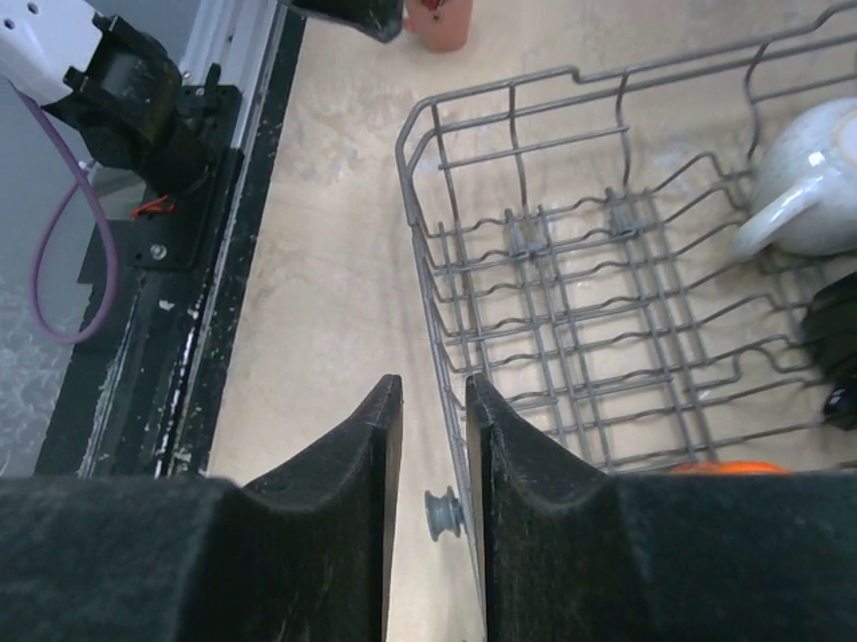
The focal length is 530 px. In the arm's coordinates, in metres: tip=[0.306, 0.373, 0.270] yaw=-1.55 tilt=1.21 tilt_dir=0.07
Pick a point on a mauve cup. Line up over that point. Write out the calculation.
Mauve cup: pixel (438, 20)
Spot straight below the gripper: (484, 453)
Gap right in the picture: about -0.025 m
Gap up in the picture: about 0.369 m
Picture right, in the arm's axes = (cos(yaw), sin(yaw)) = (cos(-1.55), sin(-1.55)) = (0.021, -1.000)
Picture up, in the arm's axes = (-sin(yaw), cos(yaw)) = (1.000, 0.021)
Move = gap right * picture right + gap up * picture up = -0.025 * (0.021, -1.000) + 0.369 * (1.000, 0.021) = (0.368, 0.033) m
New position = tip + move = (0.306, 0.373) + (0.368, 0.033) = (0.674, 0.406) m
Distance to move = sqrt(0.368^2 + 0.033^2) = 0.369 m
Lined up before moving (within 0.02 m)? 0.369 >= 0.02, so no
